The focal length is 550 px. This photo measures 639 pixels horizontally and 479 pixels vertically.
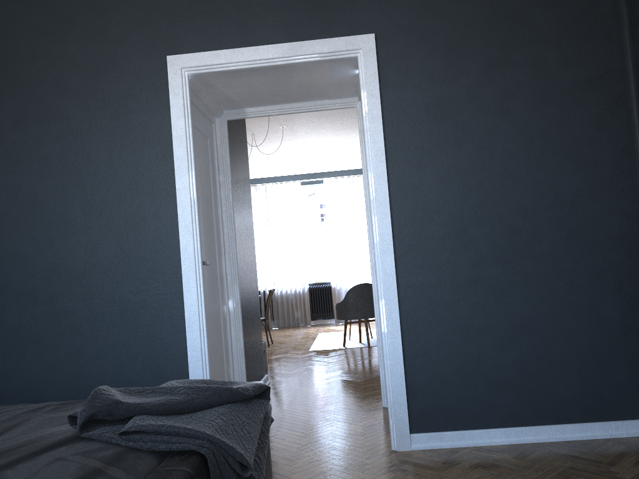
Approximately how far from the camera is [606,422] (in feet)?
9.54

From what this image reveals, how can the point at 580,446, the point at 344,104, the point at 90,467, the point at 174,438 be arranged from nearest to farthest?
the point at 90,467 → the point at 174,438 → the point at 580,446 → the point at 344,104

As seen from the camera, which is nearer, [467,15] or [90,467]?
[90,467]

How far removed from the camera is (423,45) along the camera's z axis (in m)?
3.06

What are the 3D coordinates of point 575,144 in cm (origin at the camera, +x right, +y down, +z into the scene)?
(138, -56, 299)

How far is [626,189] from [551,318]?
0.80m

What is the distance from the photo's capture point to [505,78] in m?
3.03

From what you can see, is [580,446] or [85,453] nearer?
[85,453]

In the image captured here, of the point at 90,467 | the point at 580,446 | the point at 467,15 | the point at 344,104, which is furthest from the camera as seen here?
the point at 344,104

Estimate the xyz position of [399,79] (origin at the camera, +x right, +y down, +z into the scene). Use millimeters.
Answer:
(441, -935, 3064)

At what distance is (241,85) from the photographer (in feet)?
11.7

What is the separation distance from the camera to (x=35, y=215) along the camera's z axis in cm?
317

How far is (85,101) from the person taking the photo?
10.4ft

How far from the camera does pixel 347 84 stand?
3.71 metres

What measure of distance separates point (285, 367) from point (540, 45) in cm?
413

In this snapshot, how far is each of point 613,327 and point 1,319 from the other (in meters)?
3.38

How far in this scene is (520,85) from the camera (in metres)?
3.02

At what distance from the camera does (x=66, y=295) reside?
10.3 ft

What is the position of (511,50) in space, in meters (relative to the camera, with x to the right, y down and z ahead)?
(1.05, -1.09, 3.03)

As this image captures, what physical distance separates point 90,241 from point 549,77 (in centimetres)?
271

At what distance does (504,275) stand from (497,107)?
917 millimetres

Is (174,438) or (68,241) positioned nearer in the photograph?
(174,438)

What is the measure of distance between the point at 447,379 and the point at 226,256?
1.83 metres
